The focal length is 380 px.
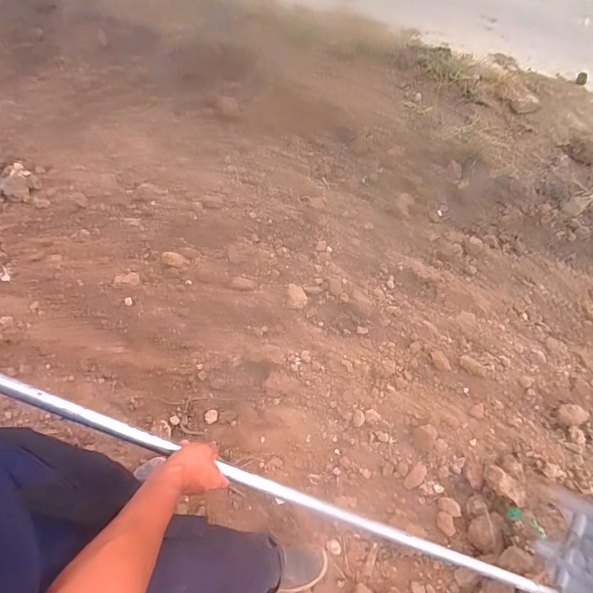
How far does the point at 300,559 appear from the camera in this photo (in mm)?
1035

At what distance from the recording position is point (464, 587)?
1082 millimetres

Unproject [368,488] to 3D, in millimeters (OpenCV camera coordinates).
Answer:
(234, 624, 1217)

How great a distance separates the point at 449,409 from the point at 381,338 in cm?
33.7

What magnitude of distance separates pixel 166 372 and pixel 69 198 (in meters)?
1.100

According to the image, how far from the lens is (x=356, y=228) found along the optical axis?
164.8 cm

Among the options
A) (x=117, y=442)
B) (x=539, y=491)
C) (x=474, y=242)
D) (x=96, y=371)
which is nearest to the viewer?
(x=539, y=491)

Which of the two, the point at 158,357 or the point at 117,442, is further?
the point at 158,357

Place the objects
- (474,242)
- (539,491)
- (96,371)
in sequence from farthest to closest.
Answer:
(474,242) → (96,371) → (539,491)

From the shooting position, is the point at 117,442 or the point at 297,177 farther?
the point at 297,177

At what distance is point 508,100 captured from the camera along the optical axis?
1727 millimetres

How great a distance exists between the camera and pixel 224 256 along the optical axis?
1.605 metres

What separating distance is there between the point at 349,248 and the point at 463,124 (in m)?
0.784

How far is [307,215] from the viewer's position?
165.9 centimetres

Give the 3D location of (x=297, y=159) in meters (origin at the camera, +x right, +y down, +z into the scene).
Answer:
(0.004, -0.656, 1.796)

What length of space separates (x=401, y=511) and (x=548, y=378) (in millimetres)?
706

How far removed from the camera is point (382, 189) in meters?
1.736

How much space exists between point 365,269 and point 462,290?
15.54 inches

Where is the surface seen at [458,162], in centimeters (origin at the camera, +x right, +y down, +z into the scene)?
(72.3, -59.8, 167.9)

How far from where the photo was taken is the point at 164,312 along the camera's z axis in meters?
1.505

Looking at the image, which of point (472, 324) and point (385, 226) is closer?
point (472, 324)

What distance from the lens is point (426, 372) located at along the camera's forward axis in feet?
4.447

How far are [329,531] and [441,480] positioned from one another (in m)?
0.396
